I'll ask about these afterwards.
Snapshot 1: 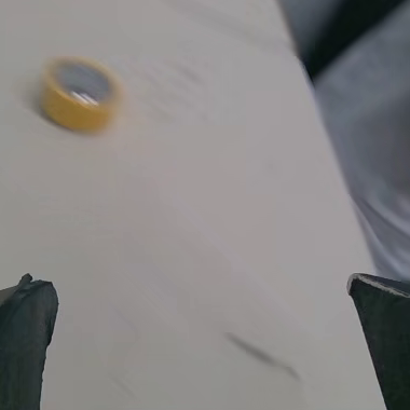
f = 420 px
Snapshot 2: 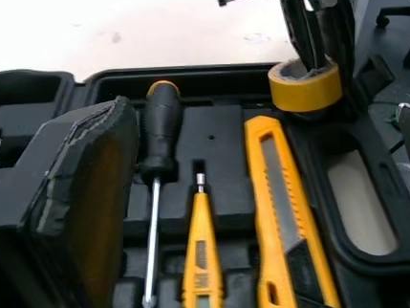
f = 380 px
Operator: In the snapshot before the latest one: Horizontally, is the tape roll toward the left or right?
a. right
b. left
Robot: b. left
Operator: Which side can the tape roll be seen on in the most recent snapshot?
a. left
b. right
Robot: b. right
